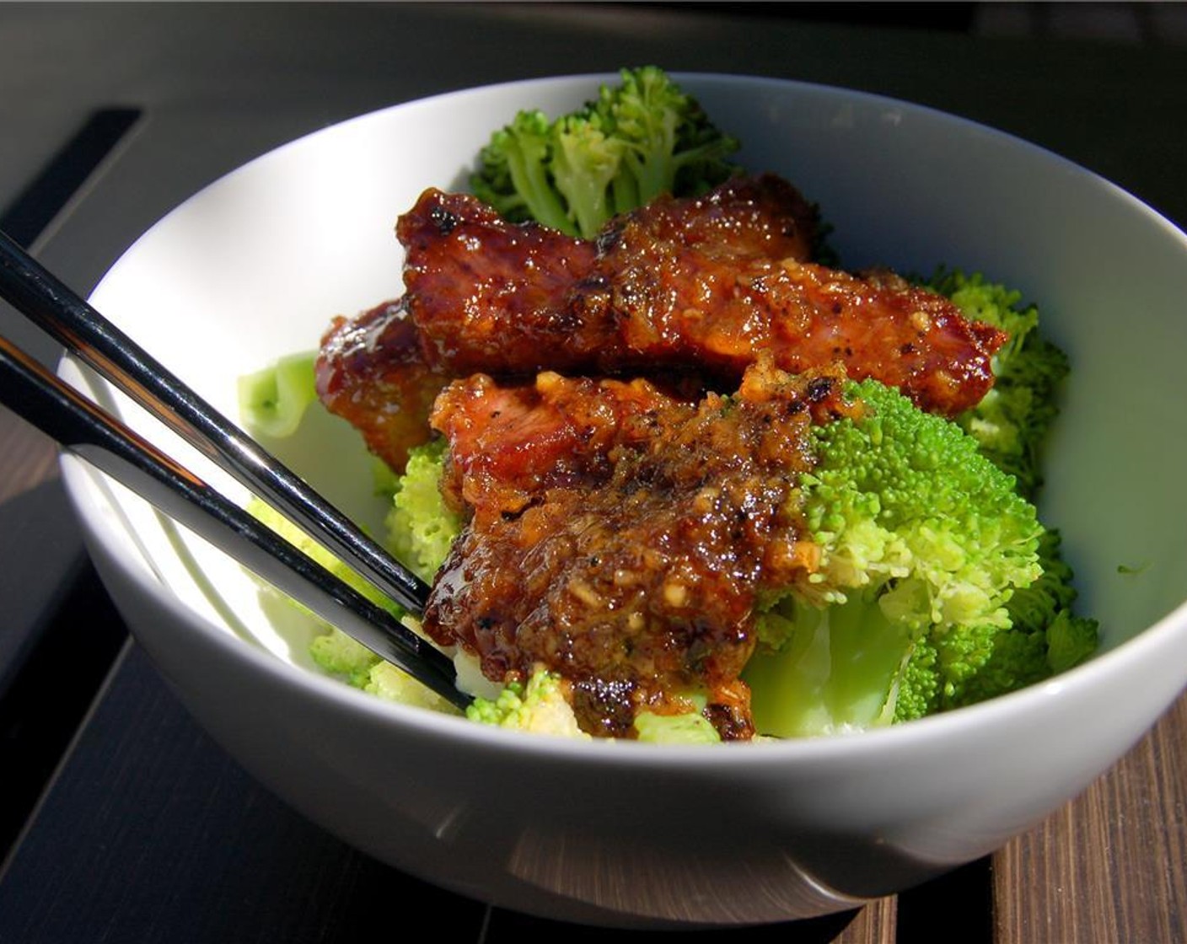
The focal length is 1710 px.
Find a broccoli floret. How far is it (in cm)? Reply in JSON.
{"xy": [899, 580], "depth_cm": 22.1}
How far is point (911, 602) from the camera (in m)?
0.220
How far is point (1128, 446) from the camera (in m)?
0.244
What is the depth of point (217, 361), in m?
0.268
